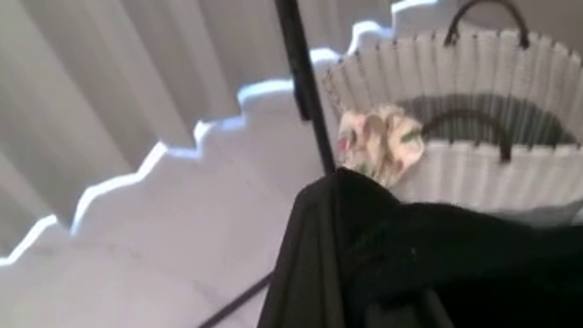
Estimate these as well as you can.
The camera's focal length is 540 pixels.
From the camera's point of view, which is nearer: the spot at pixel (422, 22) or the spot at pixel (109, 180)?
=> The spot at pixel (109, 180)
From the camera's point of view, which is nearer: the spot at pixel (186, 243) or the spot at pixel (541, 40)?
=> The spot at pixel (541, 40)
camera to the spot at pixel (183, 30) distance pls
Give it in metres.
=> 1.5 meters
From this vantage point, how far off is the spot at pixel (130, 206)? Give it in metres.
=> 1.5 meters
